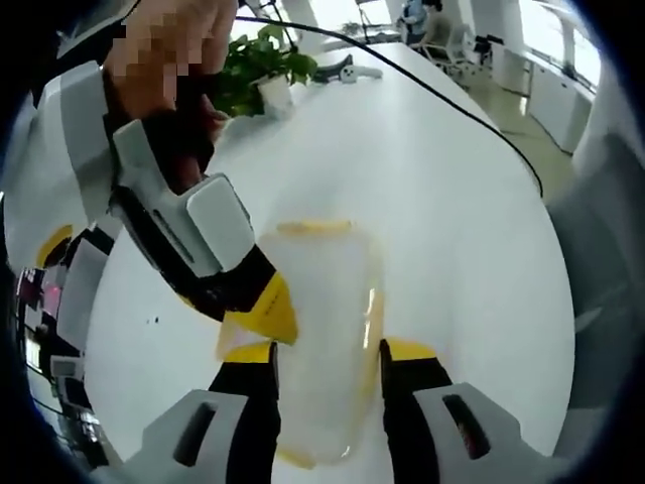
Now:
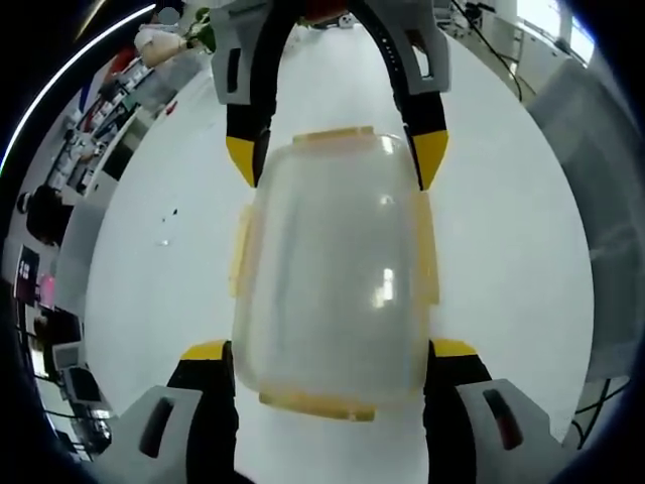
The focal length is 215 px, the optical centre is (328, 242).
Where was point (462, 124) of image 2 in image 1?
[456, 275]
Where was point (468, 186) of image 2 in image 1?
hidden
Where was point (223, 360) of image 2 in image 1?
on the gripper
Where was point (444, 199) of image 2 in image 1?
hidden
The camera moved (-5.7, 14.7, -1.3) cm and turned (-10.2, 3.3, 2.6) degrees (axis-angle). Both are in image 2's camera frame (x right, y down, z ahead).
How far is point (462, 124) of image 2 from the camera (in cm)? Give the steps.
Same point in image 1: (456, 275)
Lens distortion: too large to triangulate
Depth ~ 20.6 cm
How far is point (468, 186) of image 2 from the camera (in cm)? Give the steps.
Same point in image 1: hidden, so can't triangulate
Depth ~ 17.9 cm
